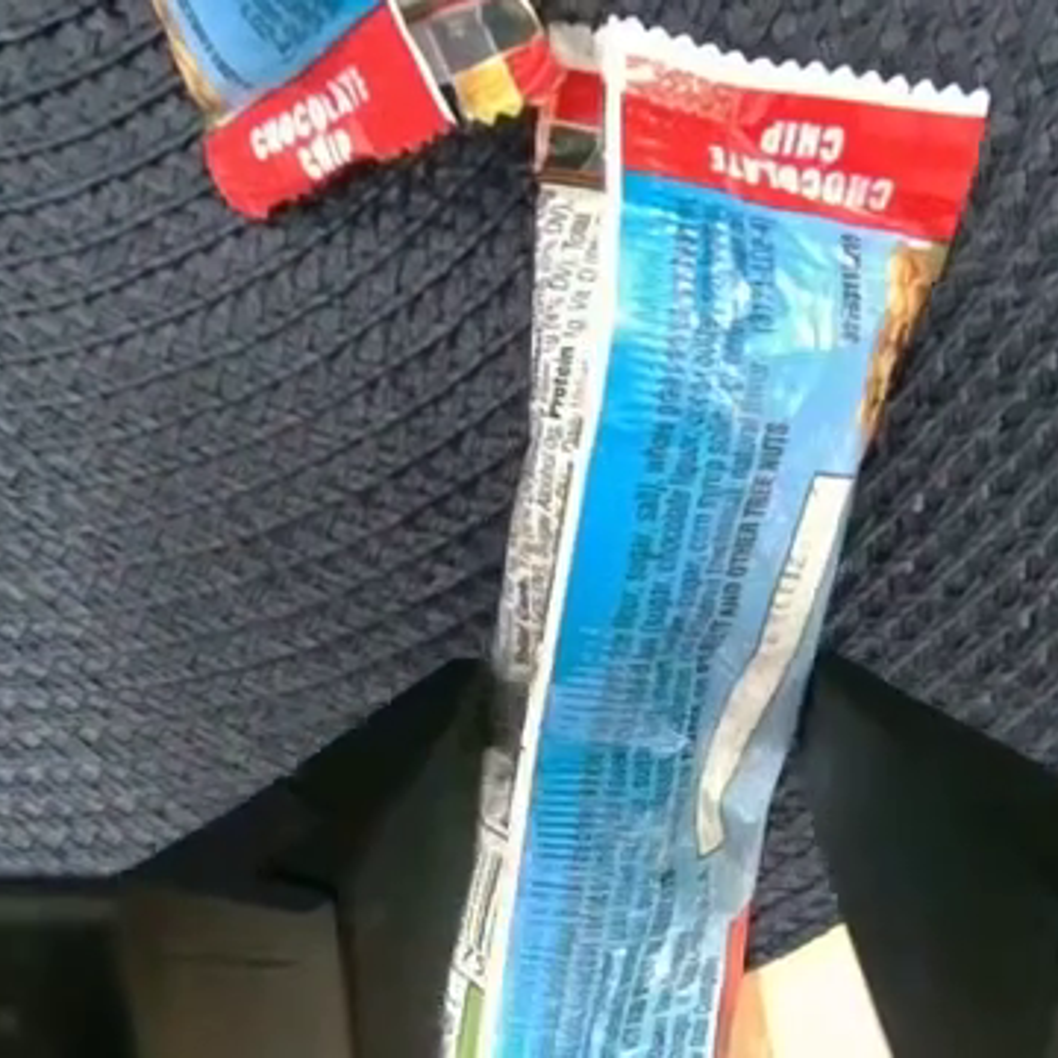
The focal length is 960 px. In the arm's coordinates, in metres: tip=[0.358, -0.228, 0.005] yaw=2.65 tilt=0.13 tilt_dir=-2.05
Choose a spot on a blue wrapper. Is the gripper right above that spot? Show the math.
Blue wrapper: pixel (689, 559)
Where the gripper would land: (651, 705)
Error right in the image ≈ 0.002 m
Error up in the image ≈ 0.022 m
Image right, in the arm's axes = (cos(yaw), sin(yaw)) = (cos(2.65), sin(2.65)) = (-0.882, 0.472)
Image up, in the arm's axes = (-sin(yaw), cos(yaw)) = (-0.472, -0.882)
Move = error right · image right + error up · image up = 0.002 · (-0.882, 0.472) + 0.022 · (-0.472, -0.882) = (-0.012, -0.018) m
Target = tip + move = (0.358, -0.228) + (-0.012, -0.018) = (0.346, -0.246) m
Length of the move = √((-0.012)² + (-0.018)²) = 0.022 m
Lined up (within 0.02 m)? 0.022 ≥ 0.02, so no
